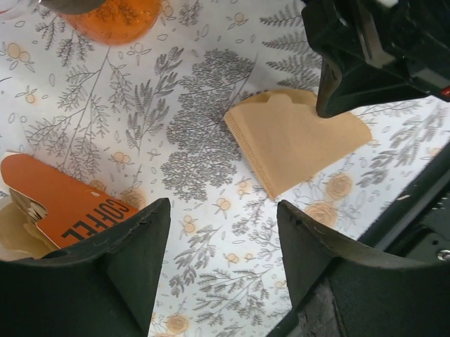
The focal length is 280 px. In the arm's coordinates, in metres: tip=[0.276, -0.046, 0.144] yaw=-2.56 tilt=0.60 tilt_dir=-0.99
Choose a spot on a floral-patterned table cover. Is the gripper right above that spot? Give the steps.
Floral-patterned table cover: at (197, 126)
Going straight down, the gripper lands at: (224, 155)
Error right in the picture ≈ -0.026 m
Error up in the picture ≈ 0.029 m
Picture right, in the arm's axes = (cos(yaw), sin(yaw)) = (cos(-2.56), sin(-2.56)) = (-0.836, -0.549)
Picture up, in the arm's axes = (-sin(yaw), cos(yaw)) = (0.549, -0.836)
Move = error right × picture right + error up × picture up = -0.026 × (-0.836, -0.549) + 0.029 × (0.549, -0.836) = (0.038, -0.010) m
Goal = tip + move = (0.276, -0.046) + (0.038, -0.010) = (0.314, -0.056) m
Length of the move = √(0.038² + (-0.010)²) = 0.039 m
Lined up (within 0.02 m)? 0.039 ≥ 0.02, so no
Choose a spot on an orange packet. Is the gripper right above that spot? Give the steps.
Orange packet: at (67, 200)
Going straight down, the gripper lands at: (224, 155)
Error right in the picture ≈ -0.128 m
Error up in the picture ≈ -0.026 m
Picture right, in the arm's axes = (cos(yaw), sin(yaw)) = (cos(-2.56), sin(-2.56)) = (-0.836, -0.549)
Picture up, in the arm's axes = (-sin(yaw), cos(yaw)) = (0.549, -0.836)
Move = error right × picture right + error up × picture up = -0.128 × (-0.836, -0.549) + (-0.026) × (0.549, -0.836) = (0.093, 0.092) m
Goal = tip + move = (0.276, -0.046) + (0.093, 0.092) = (0.369, 0.046) m
Length of the move = √(0.093² + 0.092²) = 0.131 m
Lined up (within 0.02 m)? 0.131 ≥ 0.02, so no
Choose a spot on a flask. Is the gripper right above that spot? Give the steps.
Flask: at (116, 17)
Going straight down, the gripper lands at: (224, 155)
Error right in the picture ≈ -0.096 m
Error up in the picture ≈ 0.125 m
Picture right, in the arm's axes = (cos(yaw), sin(yaw)) = (cos(-2.56), sin(-2.56)) = (-0.836, -0.549)
Picture up, in the arm's axes = (-sin(yaw), cos(yaw)) = (0.549, -0.836)
Move = error right × picture right + error up × picture up = -0.096 × (-0.836, -0.549) + 0.125 × (0.549, -0.836) = (0.149, -0.052) m
Goal = tip + move = (0.276, -0.046) + (0.149, -0.052) = (0.425, -0.098) m
Length of the move = √(0.149² + (-0.052)²) = 0.158 m
Lined up (within 0.02 m)? 0.158 ≥ 0.02, so no
